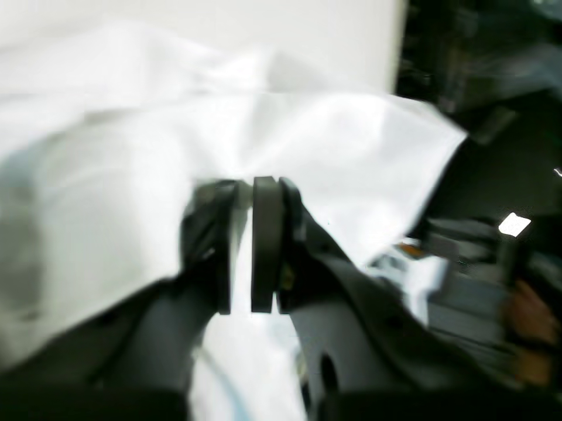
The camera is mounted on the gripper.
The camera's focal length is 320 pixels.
Where along the depth axis is point (373,362), counting from the camera? Around 2.3 inches
Between point (30,372) and point (330,325), what's closest to the camera? Point (30,372)
Quick one: depth of point (154,315)? Around 2.5 inches
Tell me the distance from the viewpoint to point (163,324). Around 2.6 inches
Quick one: depth of point (273,264)? Around 3.8 inches
the depth at point (263,248)? Around 3.8 inches
